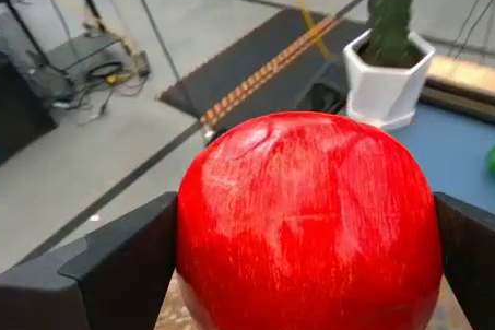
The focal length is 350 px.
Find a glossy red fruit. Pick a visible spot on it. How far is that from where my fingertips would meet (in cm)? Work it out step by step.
Where the fingertips would meet: pixel (305, 211), depth: about 11.0 cm
Glossy red fruit: pixel (309, 267), depth: about 7.8 cm
Ahead = object depth - fingertip depth = 7.8 - 11.0 = -3.2 cm
Right of the fingertips: about -0.2 cm
Down from the fingertips: about 0.7 cm
Straight-line distance = sqrt(ahead^2 + right^2 + down^2) = sqrt((-3.2)^2 + (-0.2)^2 + 0.7^2) = 3.3 cm
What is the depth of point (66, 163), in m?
2.048
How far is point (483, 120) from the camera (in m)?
0.642
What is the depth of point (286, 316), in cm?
7.7
